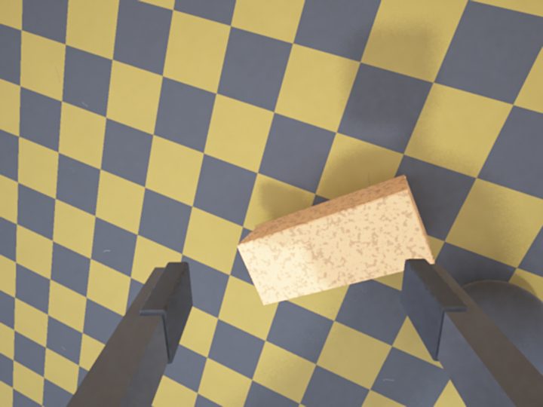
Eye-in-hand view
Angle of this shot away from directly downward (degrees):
24
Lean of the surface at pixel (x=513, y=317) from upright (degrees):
40
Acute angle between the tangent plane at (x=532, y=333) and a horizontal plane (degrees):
37
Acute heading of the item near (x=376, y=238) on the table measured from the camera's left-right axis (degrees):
24
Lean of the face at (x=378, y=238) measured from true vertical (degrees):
90
